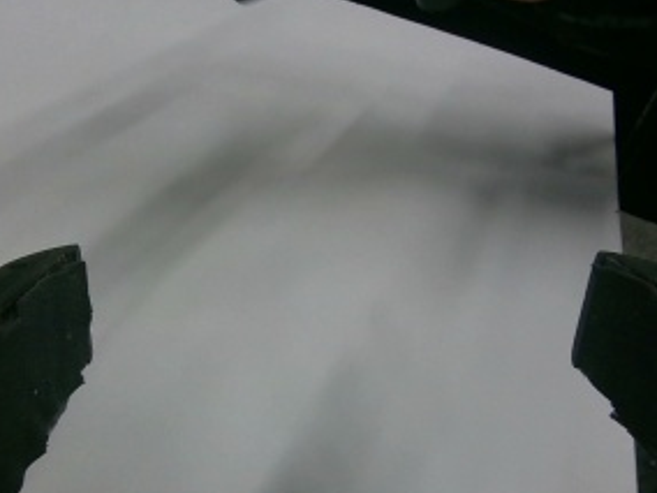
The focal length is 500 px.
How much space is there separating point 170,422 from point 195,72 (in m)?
0.256

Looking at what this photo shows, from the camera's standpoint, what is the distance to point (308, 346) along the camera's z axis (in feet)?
0.655

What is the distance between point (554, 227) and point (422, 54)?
0.729ft

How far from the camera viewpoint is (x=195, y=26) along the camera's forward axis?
0.396 m

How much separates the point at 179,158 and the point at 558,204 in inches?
8.93

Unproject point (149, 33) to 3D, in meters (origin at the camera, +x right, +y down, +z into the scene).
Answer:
(-0.137, -0.162, 0.371)

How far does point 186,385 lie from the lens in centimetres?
17.4

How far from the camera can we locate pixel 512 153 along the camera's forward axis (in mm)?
351

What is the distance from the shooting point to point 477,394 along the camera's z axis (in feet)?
0.662

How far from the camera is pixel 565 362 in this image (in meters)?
0.225

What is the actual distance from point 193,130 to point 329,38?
19.8 centimetres

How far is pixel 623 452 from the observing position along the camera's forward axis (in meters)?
0.198

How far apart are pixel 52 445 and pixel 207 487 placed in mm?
51

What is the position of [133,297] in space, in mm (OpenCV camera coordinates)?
(-79, 21, 196)

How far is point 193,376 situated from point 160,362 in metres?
0.013

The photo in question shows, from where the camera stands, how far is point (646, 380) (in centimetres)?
7.8

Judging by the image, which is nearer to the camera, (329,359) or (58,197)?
(329,359)

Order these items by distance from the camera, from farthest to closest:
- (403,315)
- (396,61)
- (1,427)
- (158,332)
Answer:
(396,61) → (403,315) → (158,332) → (1,427)

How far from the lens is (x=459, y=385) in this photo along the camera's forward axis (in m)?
0.203

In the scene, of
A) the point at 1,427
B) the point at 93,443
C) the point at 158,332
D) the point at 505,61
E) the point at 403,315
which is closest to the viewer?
the point at 1,427

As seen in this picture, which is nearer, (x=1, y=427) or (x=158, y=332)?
(x=1, y=427)

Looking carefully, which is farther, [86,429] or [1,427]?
[86,429]

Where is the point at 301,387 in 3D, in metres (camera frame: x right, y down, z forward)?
(-0.010, 0.052, 0.185)
